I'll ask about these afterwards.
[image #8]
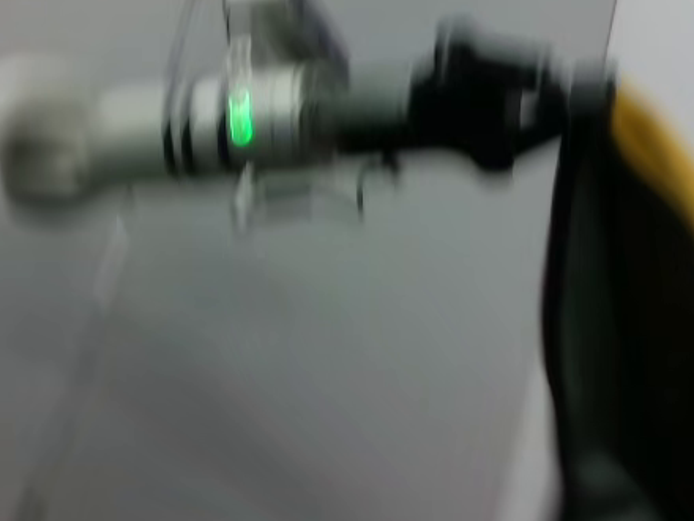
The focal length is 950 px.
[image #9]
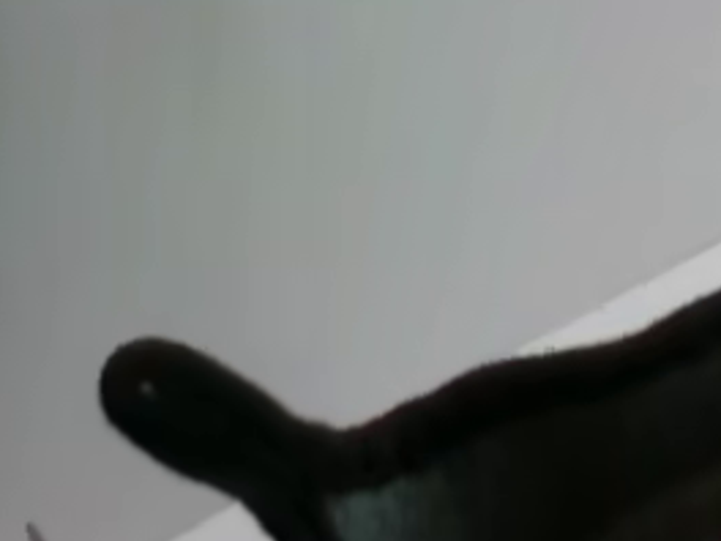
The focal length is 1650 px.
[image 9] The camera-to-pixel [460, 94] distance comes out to 70.8cm.
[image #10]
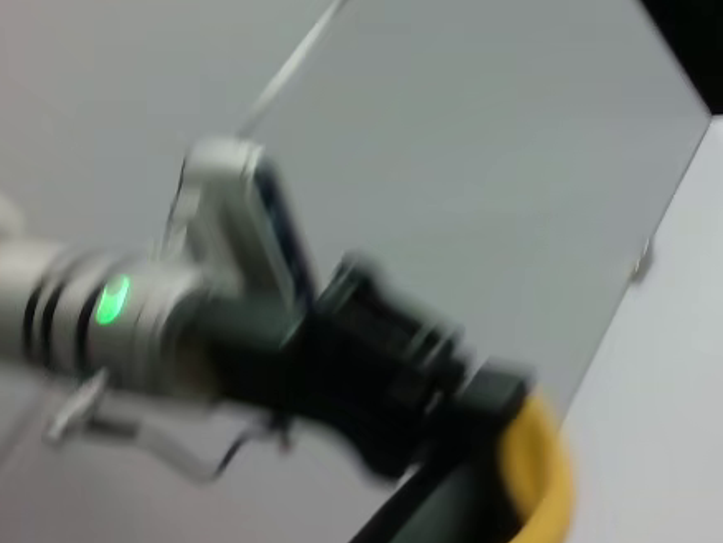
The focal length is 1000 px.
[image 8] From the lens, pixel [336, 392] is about 73.1cm away.
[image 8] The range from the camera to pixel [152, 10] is 69.5cm.
